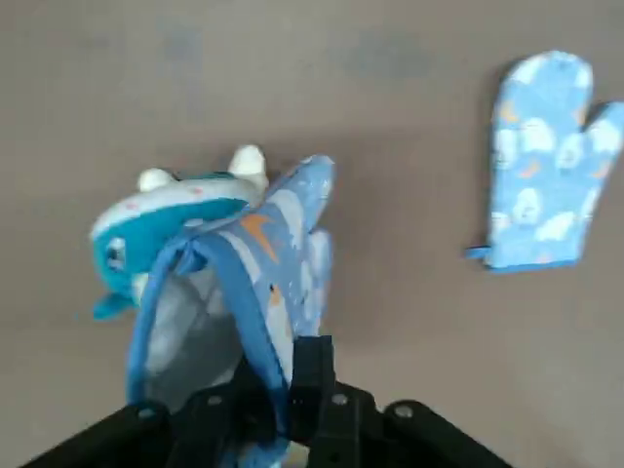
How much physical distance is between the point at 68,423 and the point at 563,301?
731 millimetres

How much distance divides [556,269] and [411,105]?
0.318 m

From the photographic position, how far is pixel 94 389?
51.1 centimetres

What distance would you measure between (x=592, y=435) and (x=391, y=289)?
507mm

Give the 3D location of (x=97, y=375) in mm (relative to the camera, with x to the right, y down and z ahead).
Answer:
(-294, 186, 504)

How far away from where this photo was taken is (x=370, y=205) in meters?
0.459

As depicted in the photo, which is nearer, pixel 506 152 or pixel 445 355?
pixel 506 152

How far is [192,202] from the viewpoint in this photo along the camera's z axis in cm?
27.6

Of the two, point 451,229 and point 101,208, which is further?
point 451,229

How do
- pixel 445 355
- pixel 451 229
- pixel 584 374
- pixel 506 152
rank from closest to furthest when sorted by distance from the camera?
pixel 506 152 → pixel 451 229 → pixel 445 355 → pixel 584 374

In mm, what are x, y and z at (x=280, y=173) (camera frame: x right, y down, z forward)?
(-40, -74, 431)

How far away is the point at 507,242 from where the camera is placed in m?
0.478

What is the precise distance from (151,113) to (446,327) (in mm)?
466

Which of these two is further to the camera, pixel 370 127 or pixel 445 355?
pixel 445 355

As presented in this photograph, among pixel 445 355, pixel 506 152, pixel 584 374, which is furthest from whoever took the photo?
pixel 584 374

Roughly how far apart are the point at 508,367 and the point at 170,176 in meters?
0.559

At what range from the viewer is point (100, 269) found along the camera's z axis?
28.5 cm

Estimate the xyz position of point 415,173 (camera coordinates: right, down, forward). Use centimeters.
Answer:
(12.0, -7.8, 45.0)

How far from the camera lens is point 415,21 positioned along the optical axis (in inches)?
15.33

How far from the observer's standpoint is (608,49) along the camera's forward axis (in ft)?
1.383

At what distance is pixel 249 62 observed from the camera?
386 millimetres

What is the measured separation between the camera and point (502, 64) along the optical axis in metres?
0.415

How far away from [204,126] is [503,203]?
0.362 m
